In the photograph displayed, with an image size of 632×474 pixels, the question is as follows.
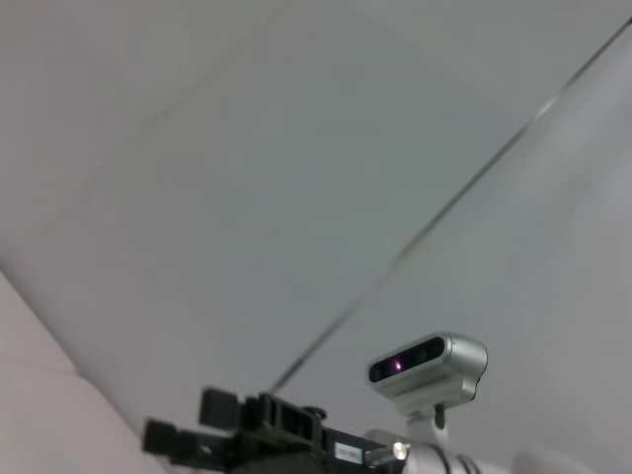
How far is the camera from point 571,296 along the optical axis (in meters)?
0.727

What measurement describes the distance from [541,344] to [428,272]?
15.5cm

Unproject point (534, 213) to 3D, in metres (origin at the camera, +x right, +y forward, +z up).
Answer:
(0.283, 0.761, 0.034)

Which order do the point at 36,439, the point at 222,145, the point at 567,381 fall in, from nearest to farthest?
1. the point at 36,439
2. the point at 567,381
3. the point at 222,145

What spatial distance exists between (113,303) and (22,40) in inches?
17.57

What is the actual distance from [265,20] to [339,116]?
194mm

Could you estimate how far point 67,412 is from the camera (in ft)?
2.047

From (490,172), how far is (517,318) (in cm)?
19.2

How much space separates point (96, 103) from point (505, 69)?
58.1 cm

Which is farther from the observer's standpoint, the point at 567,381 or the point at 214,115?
the point at 214,115

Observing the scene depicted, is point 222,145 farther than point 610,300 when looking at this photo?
Yes

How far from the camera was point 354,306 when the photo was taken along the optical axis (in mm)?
758

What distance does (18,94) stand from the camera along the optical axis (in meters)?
0.905

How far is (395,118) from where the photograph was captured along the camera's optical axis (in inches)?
32.43

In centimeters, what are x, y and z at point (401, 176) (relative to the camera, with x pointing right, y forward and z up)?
(12.2, 80.0, 8.6)

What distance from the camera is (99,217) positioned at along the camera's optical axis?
0.837 m

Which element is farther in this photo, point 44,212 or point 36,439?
point 44,212

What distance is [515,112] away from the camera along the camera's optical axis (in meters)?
0.803

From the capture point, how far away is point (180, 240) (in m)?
0.814

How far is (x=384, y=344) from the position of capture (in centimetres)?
74.0

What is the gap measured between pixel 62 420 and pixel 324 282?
1.107ft

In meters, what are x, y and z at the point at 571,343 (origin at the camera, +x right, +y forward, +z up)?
(0.307, 0.712, -0.120)

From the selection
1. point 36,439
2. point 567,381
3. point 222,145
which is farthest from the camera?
point 222,145
